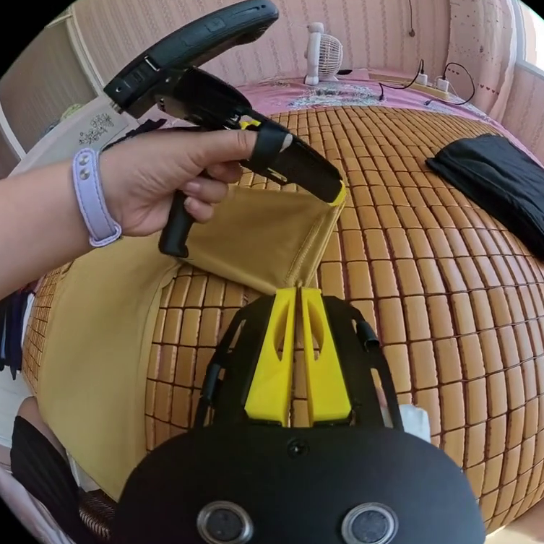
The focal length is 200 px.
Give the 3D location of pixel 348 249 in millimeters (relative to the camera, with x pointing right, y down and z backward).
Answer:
(79, -24, -200)

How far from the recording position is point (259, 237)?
24.2 cm

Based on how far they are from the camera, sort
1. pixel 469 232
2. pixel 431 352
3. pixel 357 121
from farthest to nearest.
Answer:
1. pixel 357 121
2. pixel 469 232
3. pixel 431 352

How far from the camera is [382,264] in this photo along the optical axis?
7.10 inches

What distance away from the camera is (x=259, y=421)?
5.4 centimetres

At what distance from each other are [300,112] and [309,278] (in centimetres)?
52.2

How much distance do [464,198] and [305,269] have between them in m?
0.258

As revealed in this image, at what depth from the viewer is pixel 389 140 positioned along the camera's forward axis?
0.297 m

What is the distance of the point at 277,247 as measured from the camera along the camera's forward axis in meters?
0.226

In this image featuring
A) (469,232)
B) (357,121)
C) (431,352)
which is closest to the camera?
(431,352)

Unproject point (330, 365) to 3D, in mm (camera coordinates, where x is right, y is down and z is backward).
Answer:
(21, 35, -67)

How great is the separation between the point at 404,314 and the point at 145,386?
28.0 cm

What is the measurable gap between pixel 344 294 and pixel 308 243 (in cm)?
7.0

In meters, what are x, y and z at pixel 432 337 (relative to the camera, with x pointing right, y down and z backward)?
(0.137, 0.055, -0.133)

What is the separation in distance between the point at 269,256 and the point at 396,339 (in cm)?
15.3

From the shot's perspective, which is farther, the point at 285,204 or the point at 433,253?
the point at 285,204

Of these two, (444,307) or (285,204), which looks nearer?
(444,307)

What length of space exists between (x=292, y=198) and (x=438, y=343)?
0.239 m

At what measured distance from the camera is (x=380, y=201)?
22.3cm

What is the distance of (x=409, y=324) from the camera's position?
0.145m

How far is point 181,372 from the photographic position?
0.183 metres

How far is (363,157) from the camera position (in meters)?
0.283

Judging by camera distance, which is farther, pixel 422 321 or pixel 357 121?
pixel 357 121
